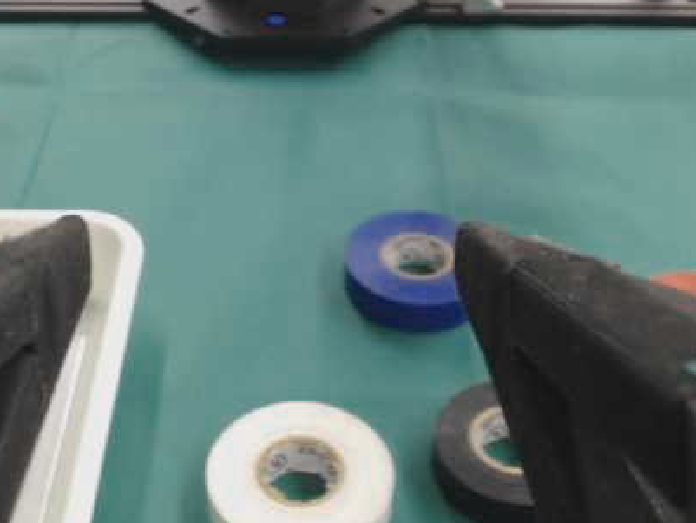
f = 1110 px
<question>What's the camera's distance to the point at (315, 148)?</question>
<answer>668 millimetres</answer>
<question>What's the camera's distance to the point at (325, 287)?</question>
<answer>570 millimetres</answer>
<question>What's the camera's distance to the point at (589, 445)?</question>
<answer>133 millimetres</answer>
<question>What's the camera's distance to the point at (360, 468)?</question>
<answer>455 millimetres</answer>
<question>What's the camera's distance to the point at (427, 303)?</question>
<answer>539 millimetres</answer>
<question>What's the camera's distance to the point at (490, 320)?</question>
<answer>164 millimetres</answer>
